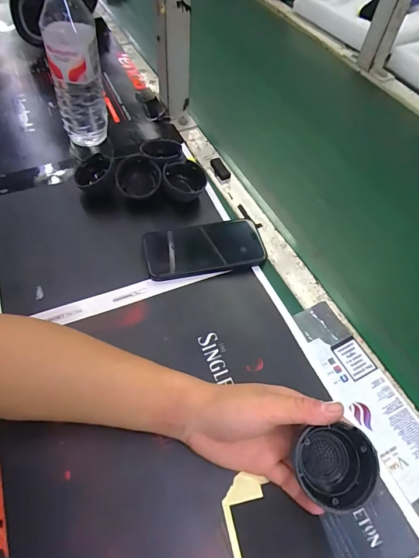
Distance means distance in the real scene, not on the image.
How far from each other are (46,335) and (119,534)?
17.3 cm

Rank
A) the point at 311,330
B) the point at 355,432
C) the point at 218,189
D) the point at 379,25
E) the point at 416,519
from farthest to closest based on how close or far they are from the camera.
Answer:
the point at 379,25 → the point at 218,189 → the point at 311,330 → the point at 416,519 → the point at 355,432

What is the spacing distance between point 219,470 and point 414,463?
0.178 metres

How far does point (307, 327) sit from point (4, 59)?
82.0 cm

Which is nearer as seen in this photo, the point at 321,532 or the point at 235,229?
the point at 321,532

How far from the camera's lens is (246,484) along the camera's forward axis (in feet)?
1.088

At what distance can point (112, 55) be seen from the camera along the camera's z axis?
72.6 centimetres

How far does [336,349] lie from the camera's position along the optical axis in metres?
0.403

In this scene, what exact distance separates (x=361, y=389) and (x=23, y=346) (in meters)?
0.325

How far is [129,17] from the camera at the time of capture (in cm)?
77.0

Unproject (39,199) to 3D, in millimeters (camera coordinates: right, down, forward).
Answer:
(-233, -108, 490)

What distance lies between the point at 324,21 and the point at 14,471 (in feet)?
4.014

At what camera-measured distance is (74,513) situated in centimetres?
30.8

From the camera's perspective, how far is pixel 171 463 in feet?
1.087

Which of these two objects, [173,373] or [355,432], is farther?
[173,373]

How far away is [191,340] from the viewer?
39.9cm

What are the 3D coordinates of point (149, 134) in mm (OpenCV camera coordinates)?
(-99, -240, 596)

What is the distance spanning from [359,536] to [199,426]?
16.0 cm

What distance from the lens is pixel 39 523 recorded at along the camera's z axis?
0.997ft

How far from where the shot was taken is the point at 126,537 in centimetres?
30.2

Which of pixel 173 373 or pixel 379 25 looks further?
pixel 379 25

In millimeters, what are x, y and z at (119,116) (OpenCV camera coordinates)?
(-156, -283, 621)

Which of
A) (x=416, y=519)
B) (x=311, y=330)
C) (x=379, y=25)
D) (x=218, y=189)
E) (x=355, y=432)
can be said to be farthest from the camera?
(x=379, y=25)
